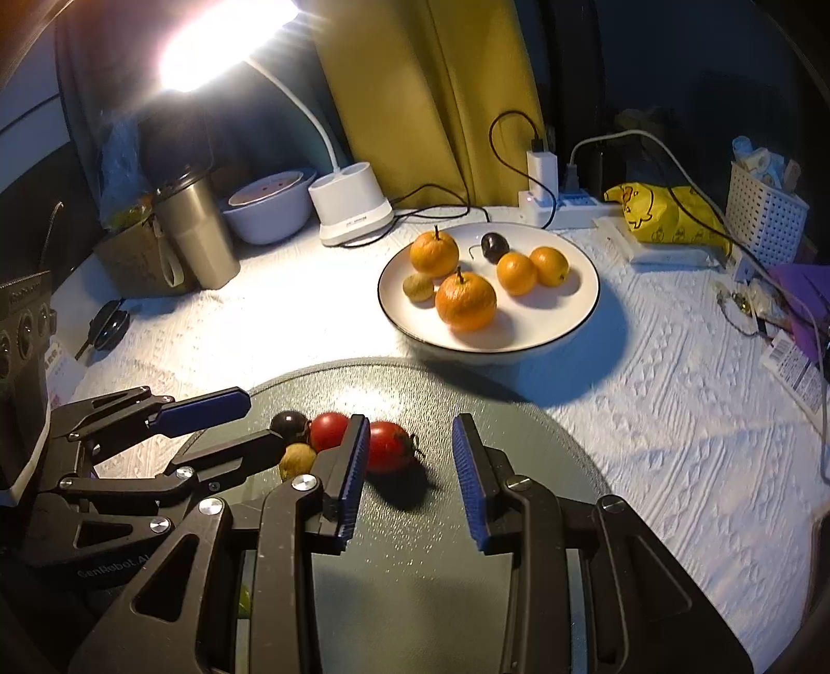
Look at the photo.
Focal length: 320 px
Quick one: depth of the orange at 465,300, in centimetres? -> 21.1 cm
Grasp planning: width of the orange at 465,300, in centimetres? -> 4.2 cm
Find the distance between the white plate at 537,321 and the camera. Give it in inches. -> 8.9 in
